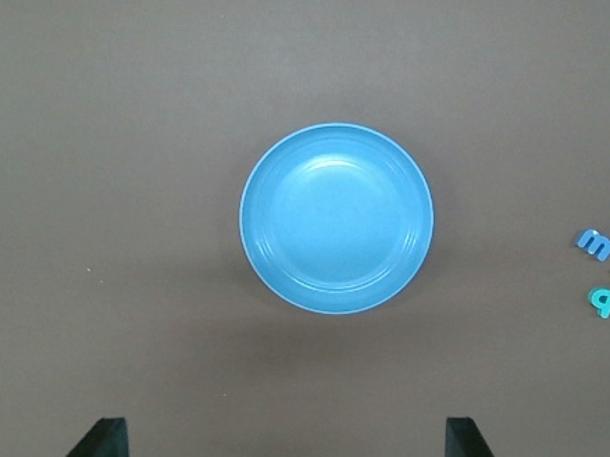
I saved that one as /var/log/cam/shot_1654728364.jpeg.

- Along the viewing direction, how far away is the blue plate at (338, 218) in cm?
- 56.3 cm.
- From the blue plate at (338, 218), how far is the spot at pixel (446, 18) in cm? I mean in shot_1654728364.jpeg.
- 23.1 cm.
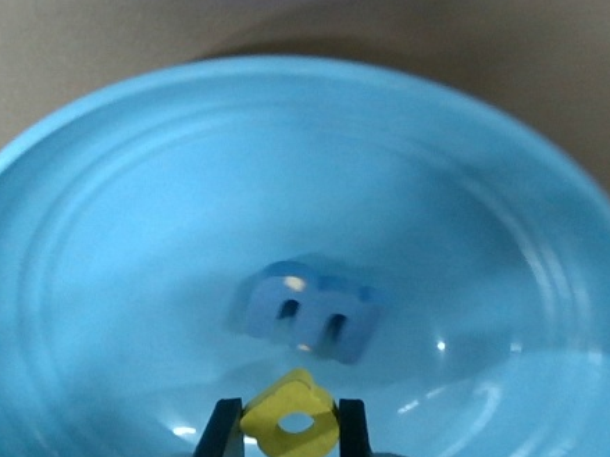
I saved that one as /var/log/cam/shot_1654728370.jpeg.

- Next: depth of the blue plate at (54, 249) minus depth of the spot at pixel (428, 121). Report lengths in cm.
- 2.6 cm.
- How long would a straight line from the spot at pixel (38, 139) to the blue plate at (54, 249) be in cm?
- 3.5 cm.
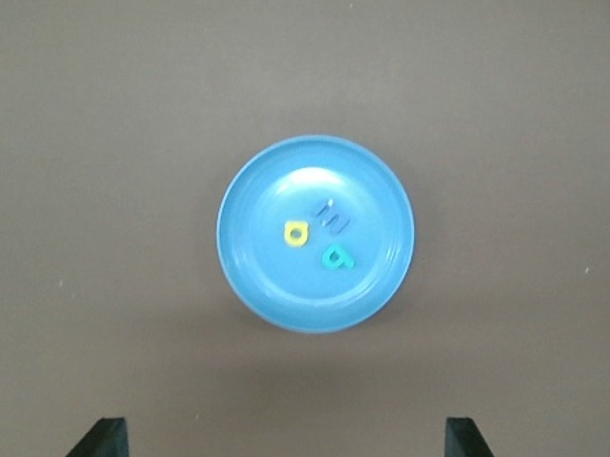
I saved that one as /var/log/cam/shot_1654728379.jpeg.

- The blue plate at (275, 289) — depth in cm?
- 55.5 cm.
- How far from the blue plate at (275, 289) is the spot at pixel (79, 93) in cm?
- 28.4 cm.
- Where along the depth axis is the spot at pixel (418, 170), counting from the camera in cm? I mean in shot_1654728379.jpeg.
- 55.4 cm.
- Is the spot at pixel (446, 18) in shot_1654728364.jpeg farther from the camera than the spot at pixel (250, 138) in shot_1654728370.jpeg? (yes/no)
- Yes.
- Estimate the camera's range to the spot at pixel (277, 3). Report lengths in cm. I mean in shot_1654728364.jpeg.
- 54.2 cm.
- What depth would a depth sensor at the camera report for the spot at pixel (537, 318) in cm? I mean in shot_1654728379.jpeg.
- 56.4 cm.
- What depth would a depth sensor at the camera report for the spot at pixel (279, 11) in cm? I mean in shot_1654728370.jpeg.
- 12.2 cm.
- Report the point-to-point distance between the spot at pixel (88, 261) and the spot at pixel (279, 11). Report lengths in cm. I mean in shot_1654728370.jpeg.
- 8.0 cm.
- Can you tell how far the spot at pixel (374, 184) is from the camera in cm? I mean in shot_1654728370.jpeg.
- 13.1 cm.
